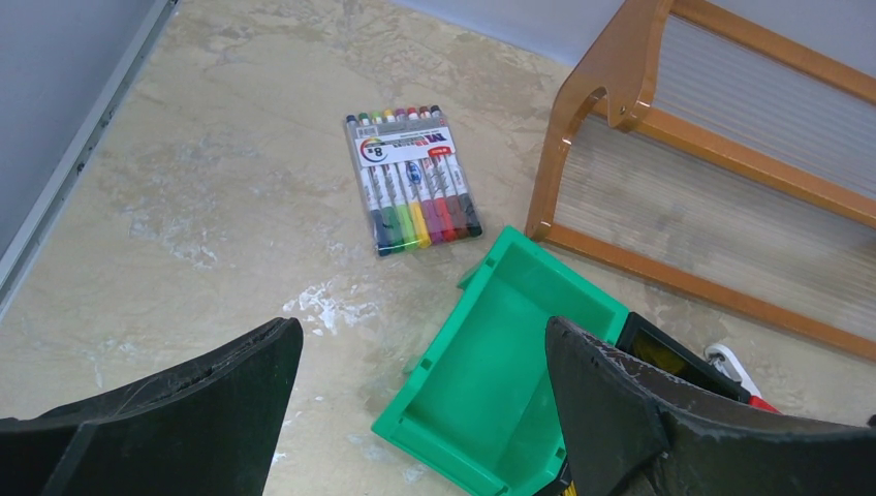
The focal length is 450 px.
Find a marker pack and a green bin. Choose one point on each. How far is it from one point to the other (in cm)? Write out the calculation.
Marker pack: pixel (417, 202), depth ≈ 40.9 cm
Green bin: pixel (469, 415), depth ≈ 37.5 cm
Offset in the image plane ≈ 19.0 cm
Depth offset = 40.9 - 37.5 = 3.4 cm
Distance = √(offset in the image plane² + depth offset²) = √(19.0² + 3.4²) = 19.3 cm
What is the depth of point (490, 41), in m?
0.50
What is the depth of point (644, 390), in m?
0.08
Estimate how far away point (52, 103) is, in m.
0.37
